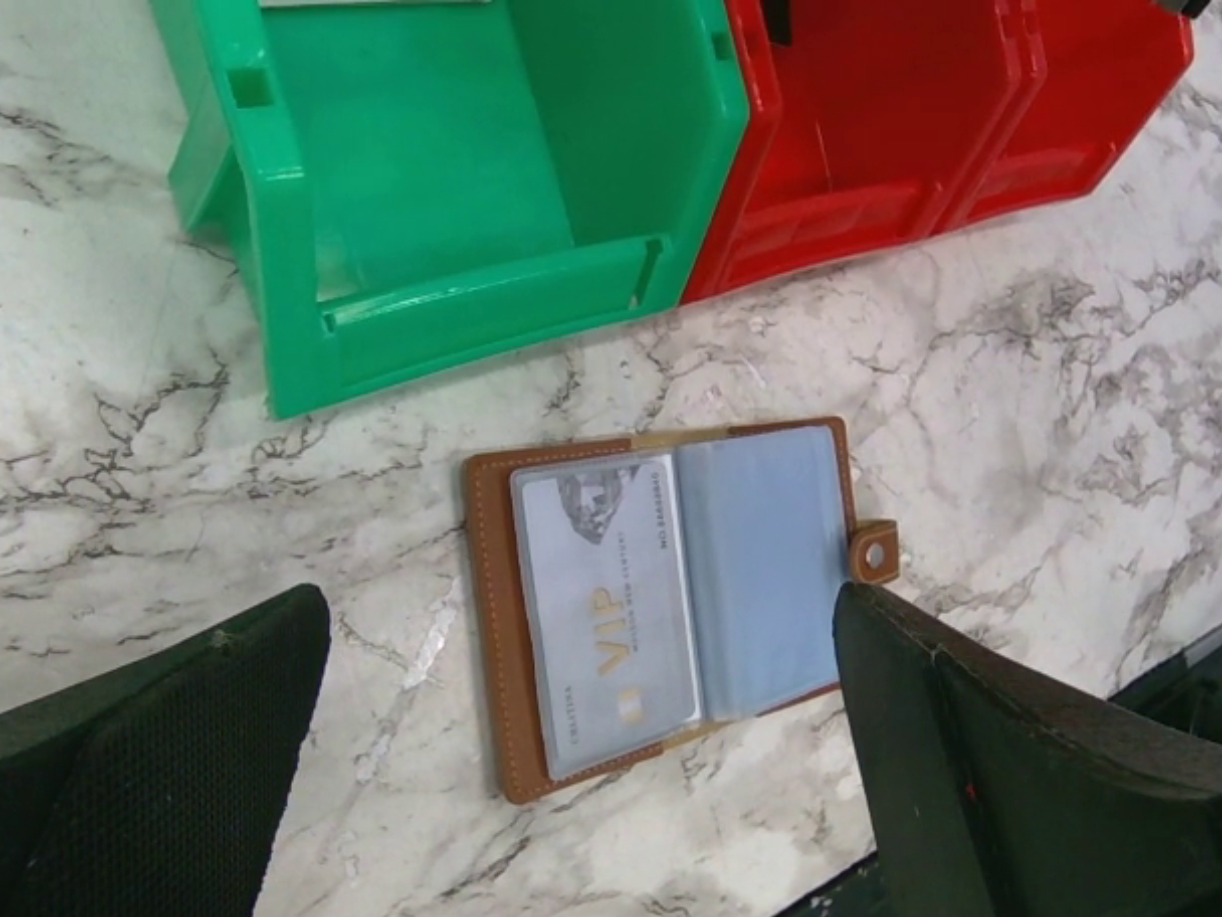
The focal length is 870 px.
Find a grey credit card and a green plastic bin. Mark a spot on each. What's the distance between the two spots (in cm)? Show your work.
Grey credit card: at (599, 503), depth ~ 27.2 cm
Green plastic bin: at (453, 165), depth ~ 25.2 cm
Difference in the image plane ~ 10.7 cm
Depth difference = 27.2 - 25.2 = 2.0 cm
Straight-line distance = sqrt(difference in the image plane**2 + depth difference**2) = sqrt(10.7**2 + 2.0**2) = 10.9 cm
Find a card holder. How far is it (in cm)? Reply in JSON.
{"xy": [493, 511], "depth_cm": 25.4}
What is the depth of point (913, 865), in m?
0.112
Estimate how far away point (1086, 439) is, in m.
0.435
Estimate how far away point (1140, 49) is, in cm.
33.6
